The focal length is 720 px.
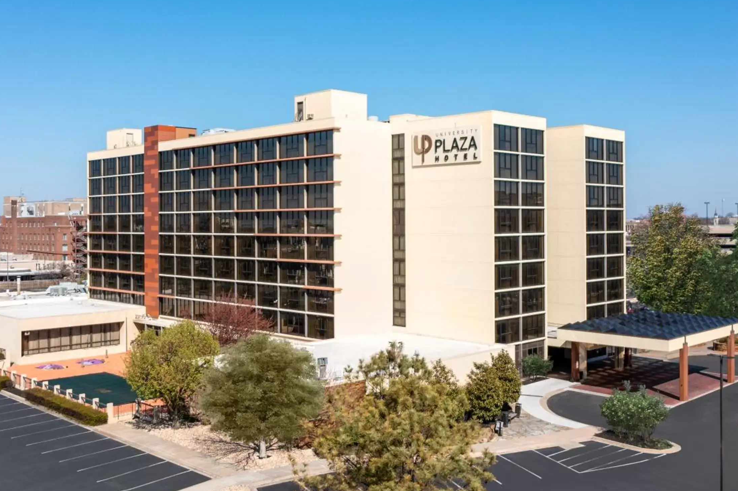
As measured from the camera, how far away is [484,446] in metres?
45.6

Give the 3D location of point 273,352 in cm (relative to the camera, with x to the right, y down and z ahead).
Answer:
(-552, 619, 4218)

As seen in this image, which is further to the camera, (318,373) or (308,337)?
(308,337)

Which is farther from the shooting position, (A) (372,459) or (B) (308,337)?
(B) (308,337)

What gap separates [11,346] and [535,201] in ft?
183

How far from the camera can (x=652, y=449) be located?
43.8 meters

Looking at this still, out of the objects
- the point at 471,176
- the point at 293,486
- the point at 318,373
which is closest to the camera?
the point at 293,486

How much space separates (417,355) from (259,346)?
19638mm

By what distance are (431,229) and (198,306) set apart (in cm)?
2934

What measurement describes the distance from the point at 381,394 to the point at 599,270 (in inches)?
1969

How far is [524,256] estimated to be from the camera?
6353cm

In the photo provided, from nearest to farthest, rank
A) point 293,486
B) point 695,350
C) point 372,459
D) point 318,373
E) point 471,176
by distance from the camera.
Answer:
point 372,459 → point 293,486 → point 318,373 → point 471,176 → point 695,350

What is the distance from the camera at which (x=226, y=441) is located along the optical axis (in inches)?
1853

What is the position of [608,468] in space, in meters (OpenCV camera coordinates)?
(13.45, 12.46, 40.89)

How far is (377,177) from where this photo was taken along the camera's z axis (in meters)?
66.3

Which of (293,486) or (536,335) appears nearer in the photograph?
(293,486)

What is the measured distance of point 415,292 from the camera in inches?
2592

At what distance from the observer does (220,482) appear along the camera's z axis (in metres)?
39.2

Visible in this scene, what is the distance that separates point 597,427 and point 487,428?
8.16 m

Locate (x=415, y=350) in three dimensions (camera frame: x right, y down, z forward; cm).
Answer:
(370, 842, 5808)

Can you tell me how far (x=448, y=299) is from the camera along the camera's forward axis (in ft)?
208

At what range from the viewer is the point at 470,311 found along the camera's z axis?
62.1 meters

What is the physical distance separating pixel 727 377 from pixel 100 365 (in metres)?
60.9
